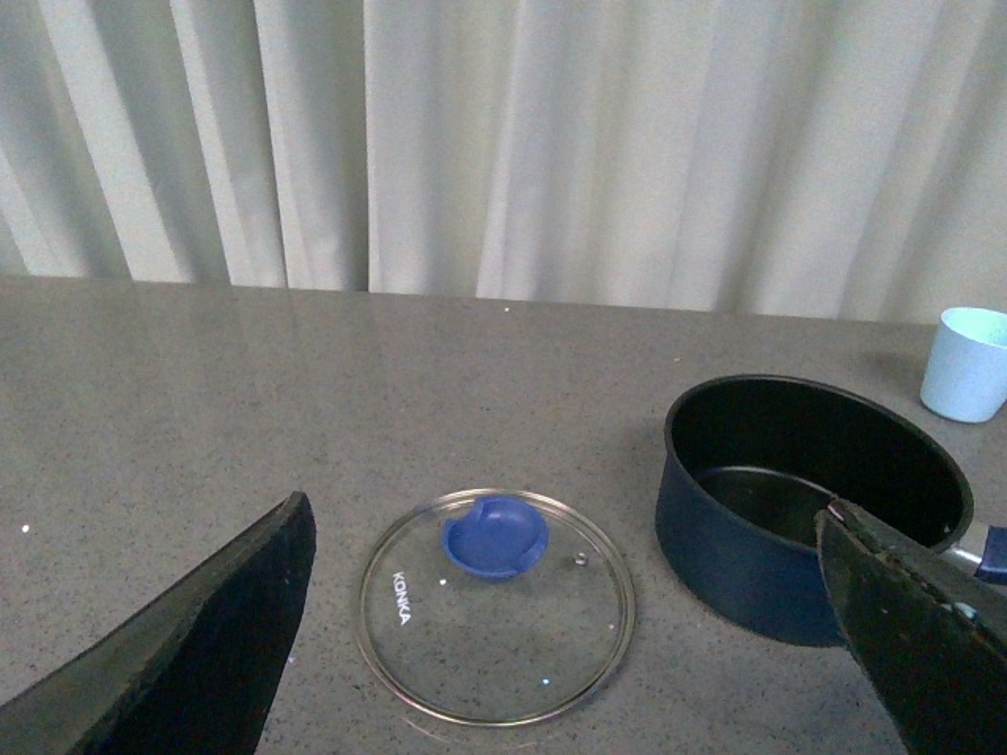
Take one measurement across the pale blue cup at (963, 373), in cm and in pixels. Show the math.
Actual size ≈ 10.2 cm
Edges: (963, 307), (963, 420)
Size in the image = 420 - 307 = 113 px
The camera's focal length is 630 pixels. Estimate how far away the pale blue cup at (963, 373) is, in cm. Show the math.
Depth = focal length · actual size / size in the image = 630 · 10.2 / 113 = 56.9 cm
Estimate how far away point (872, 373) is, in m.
0.619
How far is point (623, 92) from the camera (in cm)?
61.7
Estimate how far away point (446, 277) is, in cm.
75.0
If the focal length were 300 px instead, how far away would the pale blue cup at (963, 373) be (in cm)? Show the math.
Depth = focal length · actual size / size in the image = 300 · 10.2 / 113 = 27.1 cm
